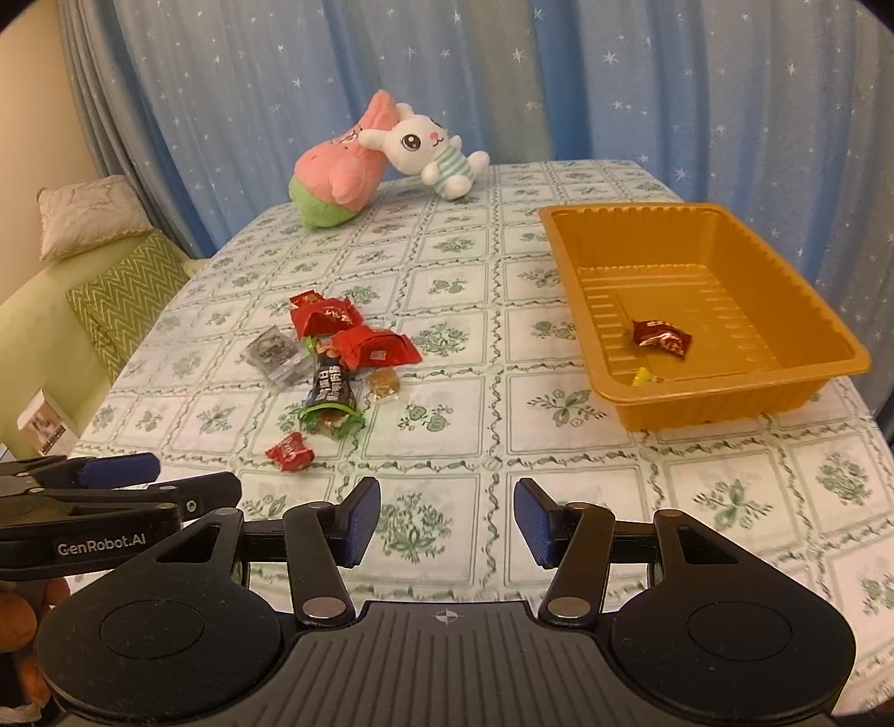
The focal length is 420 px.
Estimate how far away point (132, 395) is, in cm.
39.5
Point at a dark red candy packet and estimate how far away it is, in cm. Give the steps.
Pixel: (364, 347)
Edges: (338, 349), (411, 342)
Span in the image = sqrt((411 - 338)^2 + (349 - 342)^2) = 73 px
Physical span ≈ 6.1 cm
Depth = focal length * physical span / span in the image = 420 * 6.1 / 73 = 35.1 cm
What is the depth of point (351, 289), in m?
0.453
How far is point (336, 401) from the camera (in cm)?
30.1
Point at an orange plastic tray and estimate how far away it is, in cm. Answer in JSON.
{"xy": [687, 266], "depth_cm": 38.1}
